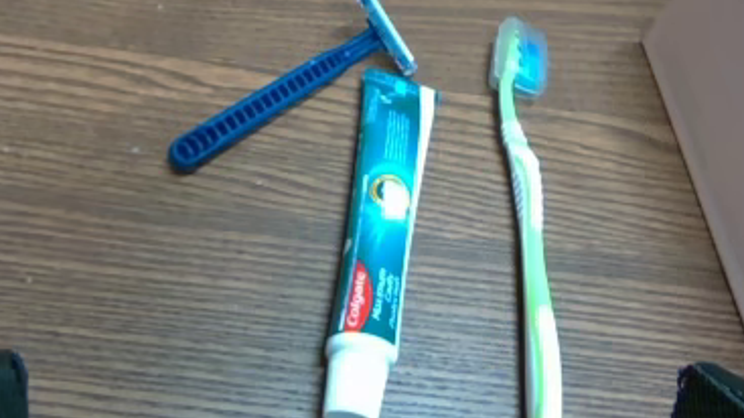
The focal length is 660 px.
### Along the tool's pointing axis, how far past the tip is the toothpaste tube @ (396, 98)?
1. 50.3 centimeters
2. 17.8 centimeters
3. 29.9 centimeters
2. 17.8 centimeters

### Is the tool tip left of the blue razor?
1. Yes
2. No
2. No

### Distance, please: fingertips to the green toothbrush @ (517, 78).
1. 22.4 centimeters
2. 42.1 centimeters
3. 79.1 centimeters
1. 22.4 centimeters

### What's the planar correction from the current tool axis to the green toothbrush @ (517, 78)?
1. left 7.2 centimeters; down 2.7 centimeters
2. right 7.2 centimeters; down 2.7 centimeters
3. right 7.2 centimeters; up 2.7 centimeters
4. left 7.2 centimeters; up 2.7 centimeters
2. right 7.2 centimeters; down 2.7 centimeters

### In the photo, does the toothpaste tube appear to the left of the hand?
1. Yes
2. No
2. No

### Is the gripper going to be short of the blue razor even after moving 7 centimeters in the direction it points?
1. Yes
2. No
1. Yes

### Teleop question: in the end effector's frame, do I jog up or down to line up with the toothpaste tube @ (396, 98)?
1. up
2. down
2. down

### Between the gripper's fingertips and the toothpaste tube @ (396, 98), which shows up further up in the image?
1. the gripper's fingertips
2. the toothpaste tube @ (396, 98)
2. the toothpaste tube @ (396, 98)

